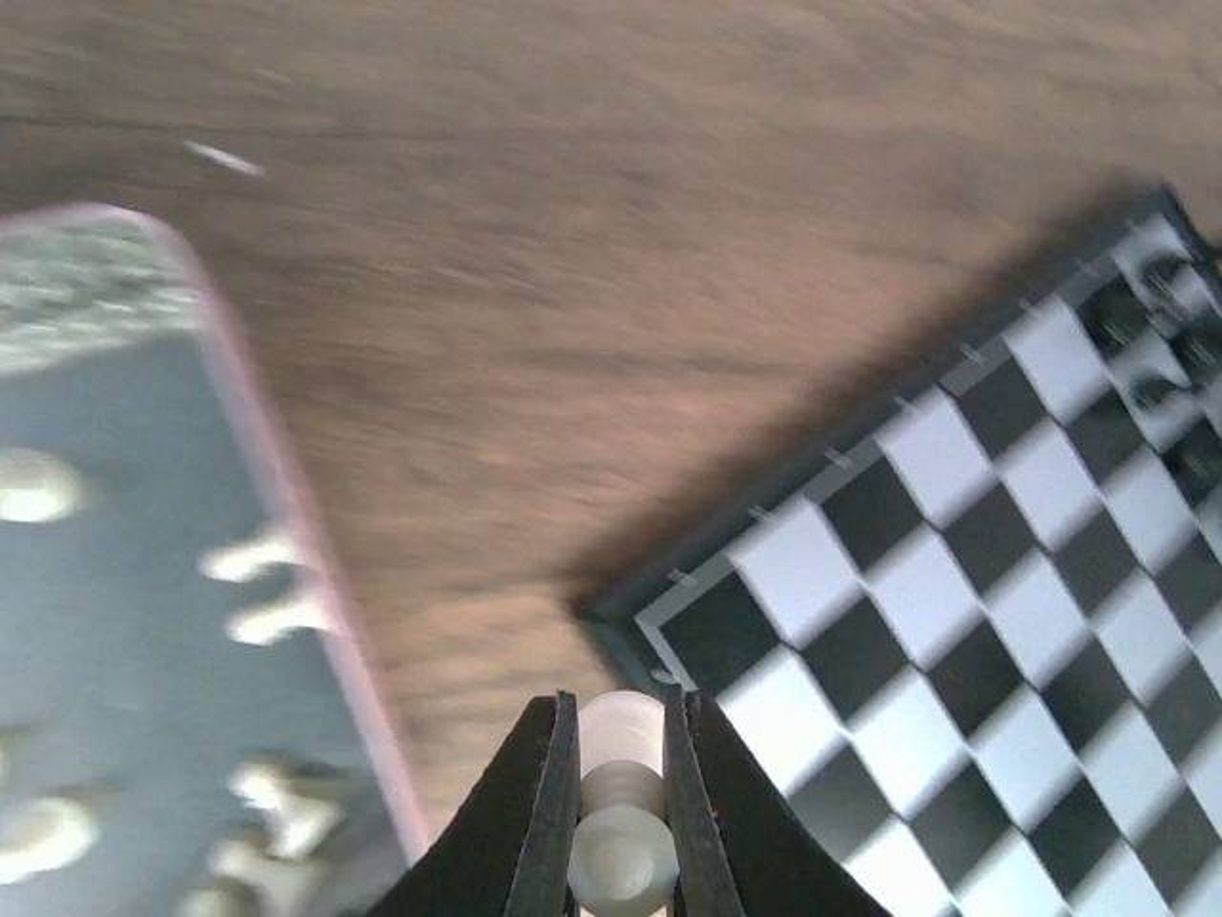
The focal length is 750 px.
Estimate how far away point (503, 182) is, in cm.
22.9
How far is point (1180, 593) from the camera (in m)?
0.265
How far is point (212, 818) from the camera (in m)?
0.185
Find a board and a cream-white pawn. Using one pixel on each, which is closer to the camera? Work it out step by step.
Board: pixel (951, 621), depth: about 23.7 cm
Cream-white pawn: pixel (41, 486), depth: about 18.2 cm
Comparison: 18.2 < 23.7
Closer: cream-white pawn
